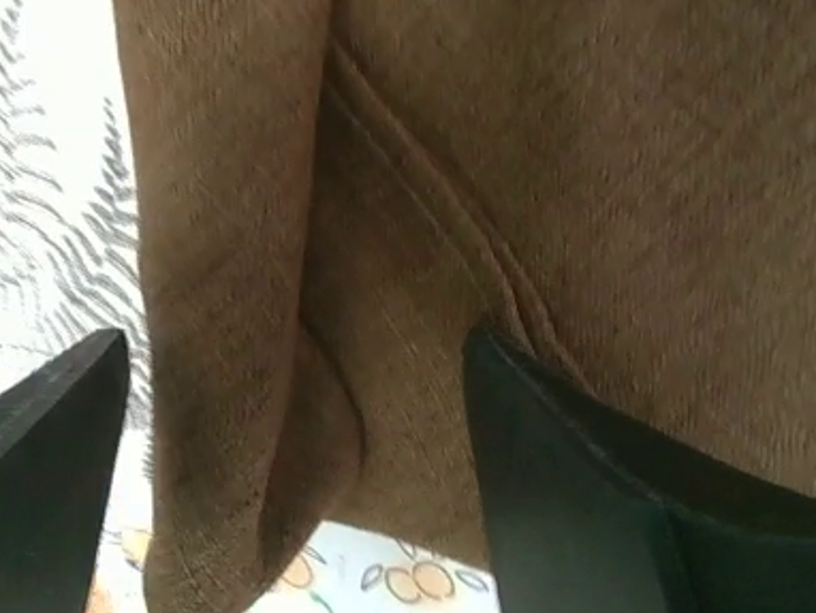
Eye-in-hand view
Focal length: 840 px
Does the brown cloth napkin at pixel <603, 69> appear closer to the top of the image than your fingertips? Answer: Yes.
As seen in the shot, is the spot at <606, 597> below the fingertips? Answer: Yes.
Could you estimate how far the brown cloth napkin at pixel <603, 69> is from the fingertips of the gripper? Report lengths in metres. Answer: The fingertips are 0.069 m from the brown cloth napkin at pixel <603, 69>.
